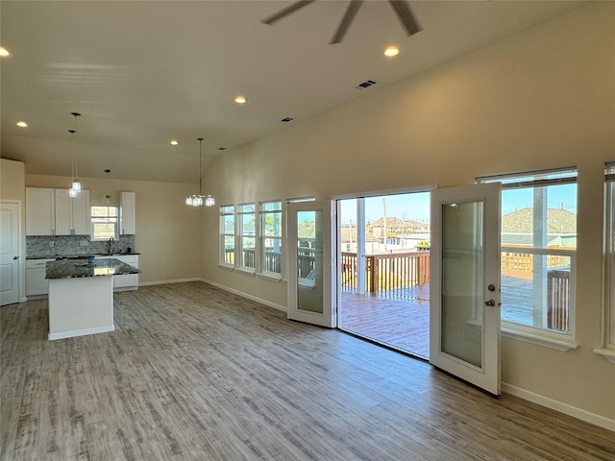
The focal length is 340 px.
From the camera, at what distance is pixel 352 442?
261 cm

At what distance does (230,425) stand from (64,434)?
51.0 inches

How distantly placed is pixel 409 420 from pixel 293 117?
4693 millimetres

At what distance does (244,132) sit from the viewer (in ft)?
21.9

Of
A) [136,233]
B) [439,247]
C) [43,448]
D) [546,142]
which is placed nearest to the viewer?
[43,448]

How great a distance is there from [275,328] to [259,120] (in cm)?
353

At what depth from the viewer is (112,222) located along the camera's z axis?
29.6 ft

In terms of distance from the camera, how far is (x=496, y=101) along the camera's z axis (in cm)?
343

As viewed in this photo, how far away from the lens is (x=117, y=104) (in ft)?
16.7

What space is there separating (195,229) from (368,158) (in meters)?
7.00

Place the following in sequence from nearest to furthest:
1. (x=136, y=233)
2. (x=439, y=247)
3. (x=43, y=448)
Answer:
(x=43, y=448) < (x=439, y=247) < (x=136, y=233)

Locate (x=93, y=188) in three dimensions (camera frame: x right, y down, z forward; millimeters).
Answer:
(-5466, -1069, 8766)

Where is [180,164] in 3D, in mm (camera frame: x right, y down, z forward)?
(-3389, -1752, 9125)

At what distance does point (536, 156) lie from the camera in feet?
10.4

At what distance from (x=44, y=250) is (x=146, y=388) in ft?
21.9

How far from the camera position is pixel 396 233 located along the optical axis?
34.1ft

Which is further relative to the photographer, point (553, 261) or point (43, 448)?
point (553, 261)

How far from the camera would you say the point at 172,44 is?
3361 mm

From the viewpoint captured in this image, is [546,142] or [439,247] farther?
[439,247]

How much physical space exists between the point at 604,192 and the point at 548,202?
1.53 ft

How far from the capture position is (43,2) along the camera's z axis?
8.87ft

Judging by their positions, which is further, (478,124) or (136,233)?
(136,233)

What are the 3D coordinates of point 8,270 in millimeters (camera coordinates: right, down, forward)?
(-6080, 810, 6965)
